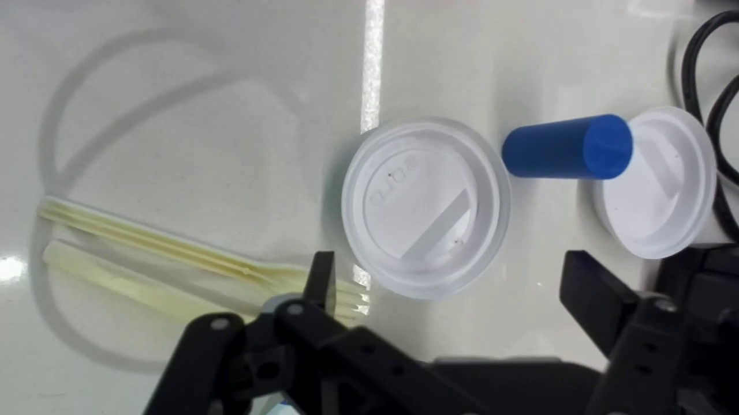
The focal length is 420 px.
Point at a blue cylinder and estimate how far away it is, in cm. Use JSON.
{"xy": [560, 148], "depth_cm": 19.9}
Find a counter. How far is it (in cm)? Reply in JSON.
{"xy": [242, 156], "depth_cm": 20.1}
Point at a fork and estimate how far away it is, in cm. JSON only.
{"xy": [202, 258], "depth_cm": 20.0}
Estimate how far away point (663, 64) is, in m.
0.271
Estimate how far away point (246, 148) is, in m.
0.202
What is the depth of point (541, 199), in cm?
25.4
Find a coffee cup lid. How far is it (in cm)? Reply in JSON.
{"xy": [426, 208], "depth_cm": 23.2}
